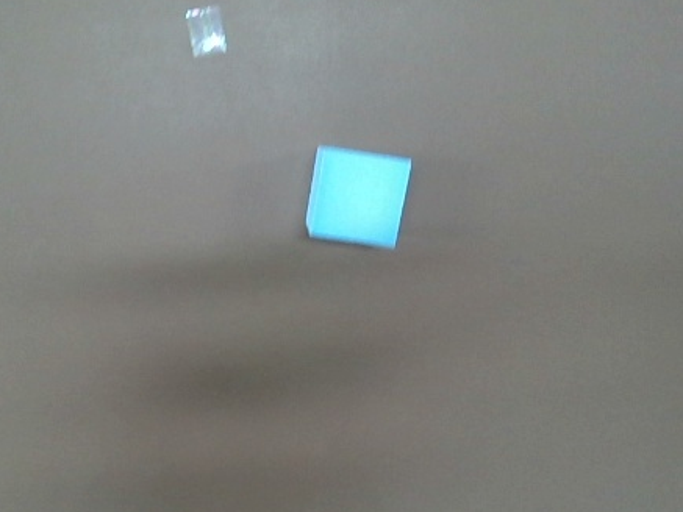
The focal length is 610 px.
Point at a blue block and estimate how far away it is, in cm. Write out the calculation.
Position in the image: (357, 195)
Opposite edges: (310, 191), (403, 204)
Size in pixels = √((403 - 310)² + (204 - 191)²) = 94 px
Physical size ≈ 6.9 cm
Distance = focal length · physical size / size in pixels = 610 · 6.9 / 94 = 44.8 cm
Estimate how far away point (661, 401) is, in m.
0.521
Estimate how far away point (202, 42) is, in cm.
43.1
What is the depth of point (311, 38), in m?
0.431
